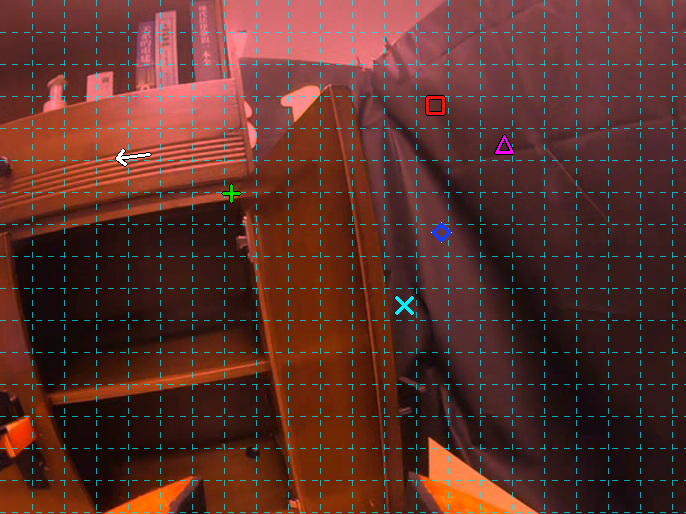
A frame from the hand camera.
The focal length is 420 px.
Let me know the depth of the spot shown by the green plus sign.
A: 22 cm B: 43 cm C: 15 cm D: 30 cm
B
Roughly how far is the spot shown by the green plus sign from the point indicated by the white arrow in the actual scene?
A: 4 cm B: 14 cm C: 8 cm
B
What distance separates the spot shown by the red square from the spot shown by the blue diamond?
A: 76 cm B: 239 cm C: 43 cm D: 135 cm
C
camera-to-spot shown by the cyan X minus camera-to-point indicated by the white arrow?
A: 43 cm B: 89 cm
B
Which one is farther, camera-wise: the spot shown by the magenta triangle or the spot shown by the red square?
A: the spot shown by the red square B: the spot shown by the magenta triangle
A
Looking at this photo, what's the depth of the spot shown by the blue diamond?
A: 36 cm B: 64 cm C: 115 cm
C
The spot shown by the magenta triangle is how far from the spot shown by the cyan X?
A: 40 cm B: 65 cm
B
